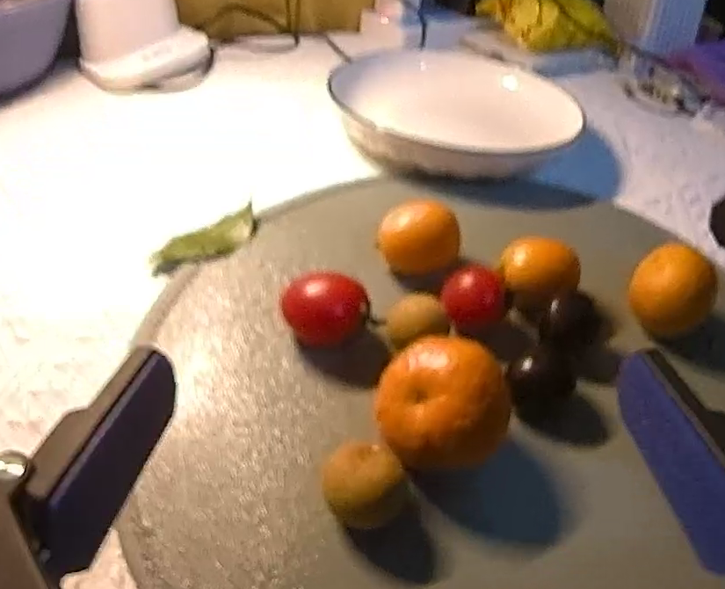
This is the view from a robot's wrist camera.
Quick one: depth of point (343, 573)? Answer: about 149 mm
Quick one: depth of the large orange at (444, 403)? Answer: about 157 mm
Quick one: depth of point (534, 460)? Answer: about 180 mm
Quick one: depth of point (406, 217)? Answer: about 230 mm
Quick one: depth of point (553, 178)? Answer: about 321 mm
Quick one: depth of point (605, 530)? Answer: about 159 mm
